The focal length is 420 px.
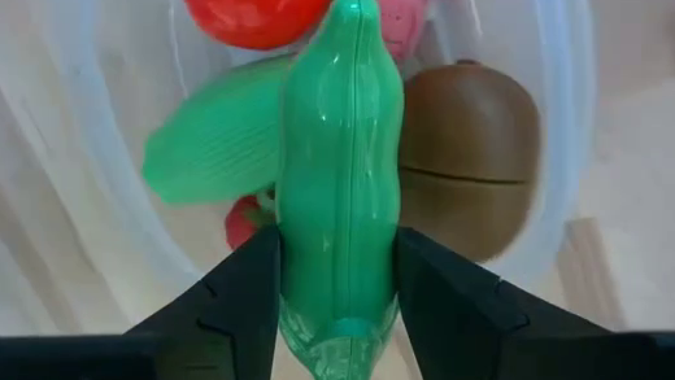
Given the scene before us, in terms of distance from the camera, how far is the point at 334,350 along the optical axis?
0.332 feet

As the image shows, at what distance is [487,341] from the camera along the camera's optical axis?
2.61 inches

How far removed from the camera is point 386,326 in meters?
0.107

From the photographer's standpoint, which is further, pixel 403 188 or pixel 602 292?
pixel 602 292

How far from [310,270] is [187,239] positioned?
0.160 meters

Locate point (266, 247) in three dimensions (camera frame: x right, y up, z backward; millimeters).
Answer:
(-15, -12, -91)

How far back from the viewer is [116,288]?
0.885 feet

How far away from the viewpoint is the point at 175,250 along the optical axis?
0.245 metres

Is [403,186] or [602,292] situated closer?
[403,186]

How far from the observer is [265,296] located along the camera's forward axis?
0.079 metres

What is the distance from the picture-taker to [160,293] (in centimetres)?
26.1

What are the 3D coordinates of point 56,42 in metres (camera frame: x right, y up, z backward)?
(-0.152, 0.080, -0.214)

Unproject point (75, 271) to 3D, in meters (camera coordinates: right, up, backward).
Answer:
(-0.176, -0.055, -0.275)

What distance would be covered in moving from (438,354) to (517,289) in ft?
0.066

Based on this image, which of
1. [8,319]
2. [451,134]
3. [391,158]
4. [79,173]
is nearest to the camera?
[391,158]

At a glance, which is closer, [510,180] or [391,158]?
[391,158]

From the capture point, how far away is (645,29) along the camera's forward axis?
152 millimetres

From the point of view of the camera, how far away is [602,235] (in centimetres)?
18.1

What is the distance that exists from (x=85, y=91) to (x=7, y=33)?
58mm

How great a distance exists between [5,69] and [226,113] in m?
0.177

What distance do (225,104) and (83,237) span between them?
174 millimetres

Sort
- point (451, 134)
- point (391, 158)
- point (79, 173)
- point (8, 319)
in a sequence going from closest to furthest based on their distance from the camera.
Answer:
point (391, 158) < point (451, 134) < point (79, 173) < point (8, 319)

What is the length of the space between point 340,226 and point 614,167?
0.428 feet
